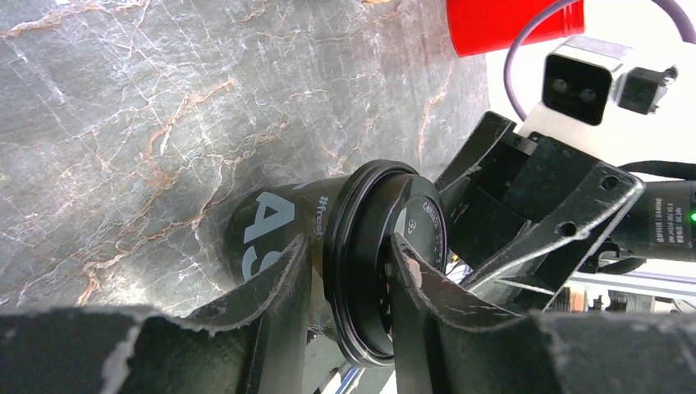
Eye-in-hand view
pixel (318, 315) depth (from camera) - 14.2 cm
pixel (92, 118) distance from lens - 14.3 cm
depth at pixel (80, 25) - 13.8 cm
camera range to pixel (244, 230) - 18.4 cm
